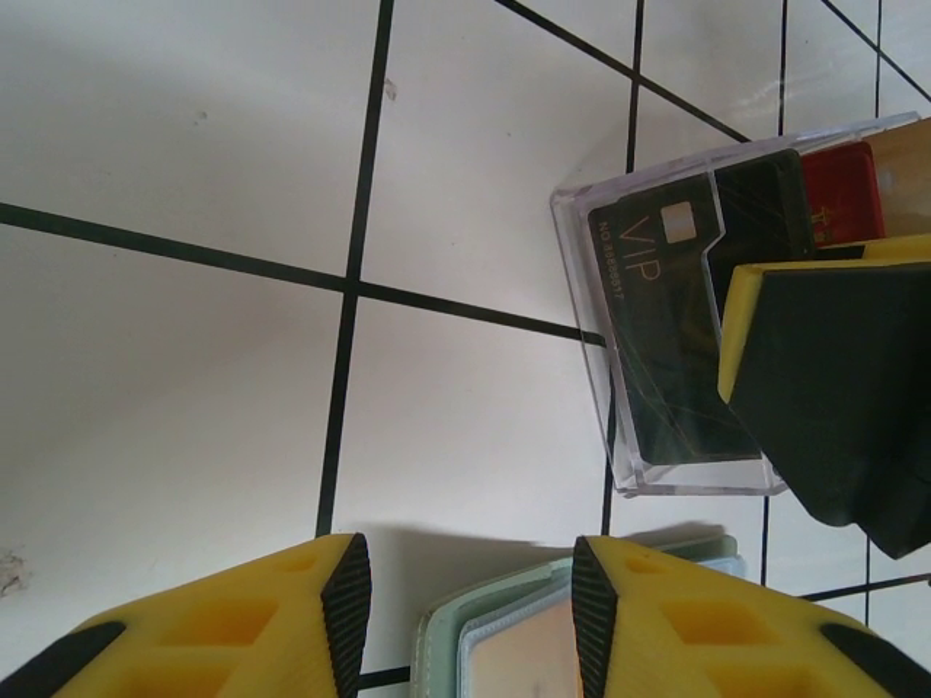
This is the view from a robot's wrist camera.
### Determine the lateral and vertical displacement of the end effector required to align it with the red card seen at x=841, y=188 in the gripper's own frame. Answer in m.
Right 0.12 m / up 0.04 m.

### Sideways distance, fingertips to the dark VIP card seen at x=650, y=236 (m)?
Right 0.05 m.

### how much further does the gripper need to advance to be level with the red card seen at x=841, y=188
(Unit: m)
~0.11 m.

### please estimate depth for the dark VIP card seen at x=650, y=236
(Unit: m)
~0.17 m.

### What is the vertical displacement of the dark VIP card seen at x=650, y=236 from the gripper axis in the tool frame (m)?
Up 0.03 m.

